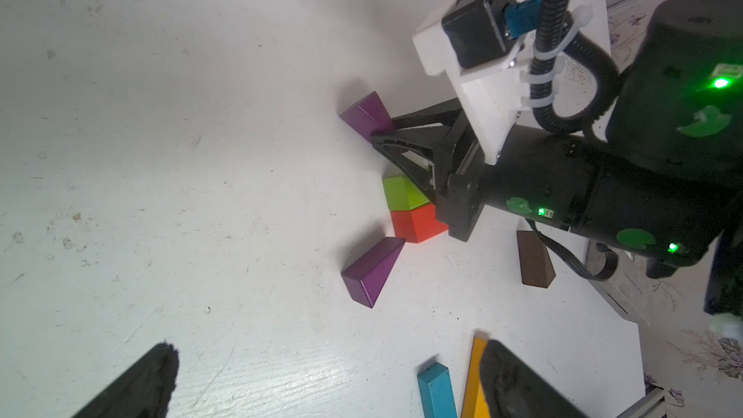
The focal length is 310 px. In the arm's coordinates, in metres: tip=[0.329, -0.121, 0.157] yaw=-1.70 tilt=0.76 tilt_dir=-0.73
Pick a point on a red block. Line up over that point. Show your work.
Red block: pixel (417, 226)
Going straight down, the gripper lands at: (233, 283)
Offset right in the picture ≈ 0.154 m
Offset up in the picture ≈ 0.038 m
Picture right, in the arm's axes = (cos(yaw), sin(yaw)) = (cos(-1.70), sin(-1.70)) = (-0.129, -0.992)
Picture up, in the arm's axes = (-sin(yaw), cos(yaw)) = (0.992, -0.129)
Move = offset right * picture right + offset up * picture up = 0.154 * (-0.129, -0.992) + 0.038 * (0.992, -0.129) = (0.018, -0.158) m
Goal = tip + move = (0.329, -0.121) + (0.018, -0.158) = (0.347, -0.279) m
Distance to move = sqrt(0.018^2 + (-0.158)^2) = 0.159 m
Lined up already (within 0.02 m)? 0.159 >= 0.02, so no
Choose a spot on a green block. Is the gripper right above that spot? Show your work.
Green block: pixel (405, 197)
Going straight down, the gripper lands at: (233, 283)
Offset right in the picture ≈ 0.143 m
Offset up in the picture ≈ 0.063 m
Picture right, in the arm's axes = (cos(yaw), sin(yaw)) = (cos(-1.70), sin(-1.70)) = (-0.129, -0.992)
Picture up, in the arm's axes = (-sin(yaw), cos(yaw)) = (0.992, -0.129)
Move = offset right * picture right + offset up * picture up = 0.143 * (-0.129, -0.992) + 0.063 * (0.992, -0.129) = (0.044, -0.150) m
Goal = tip + move = (0.329, -0.121) + (0.044, -0.150) = (0.373, -0.271) m
Distance to move = sqrt(0.044^2 + (-0.150)^2) = 0.156 m
Lined up (within 0.02 m)? 0.156 >= 0.02, so no
